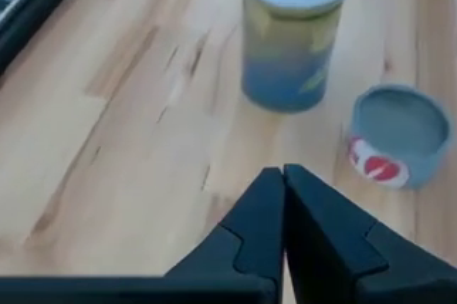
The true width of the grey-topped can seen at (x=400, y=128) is six centimetres.
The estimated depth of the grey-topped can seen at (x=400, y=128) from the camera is thirty-one centimetres.
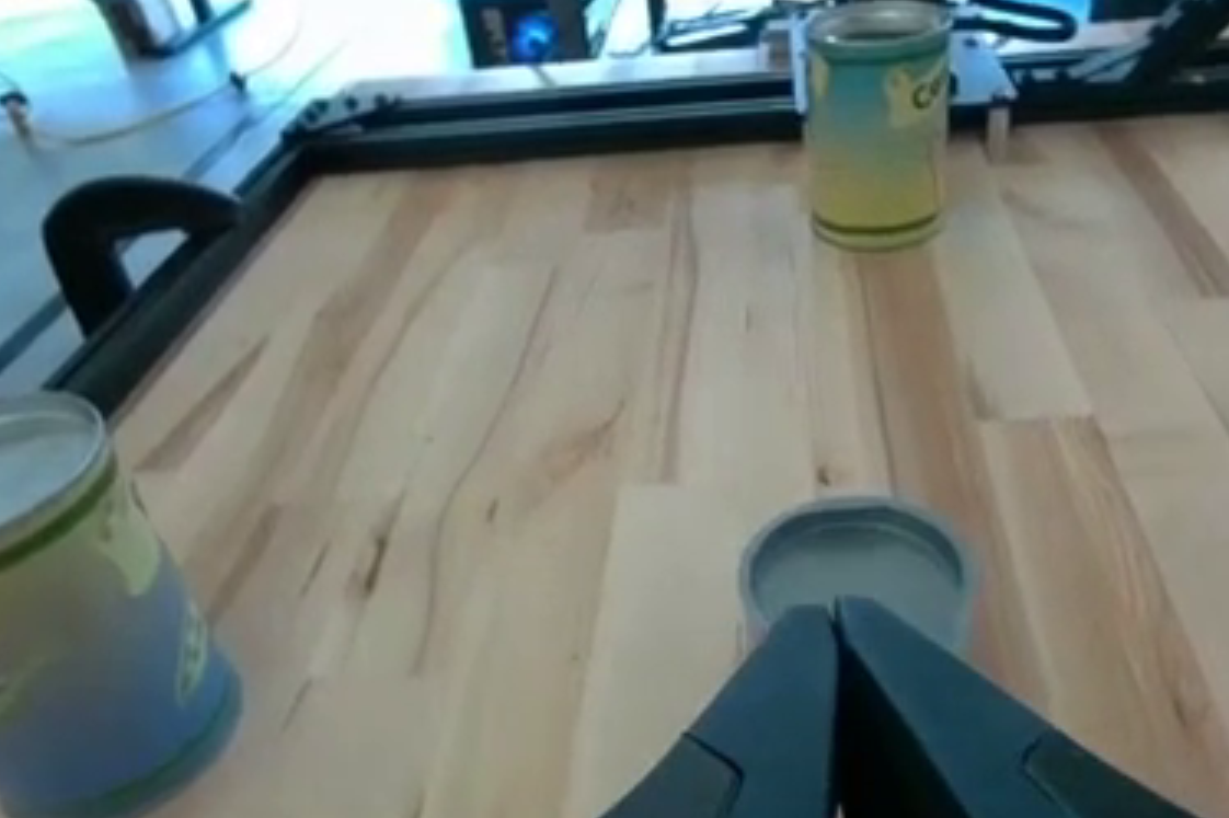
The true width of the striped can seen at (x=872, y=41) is six centimetres.
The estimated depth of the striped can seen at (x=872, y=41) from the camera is forty-eight centimetres.
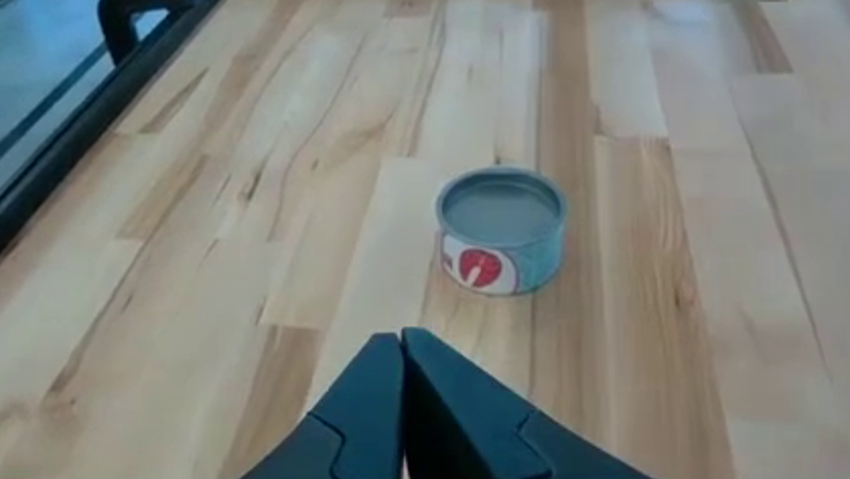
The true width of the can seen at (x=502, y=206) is six centimetres.
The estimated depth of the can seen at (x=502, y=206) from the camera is thirty-four centimetres.
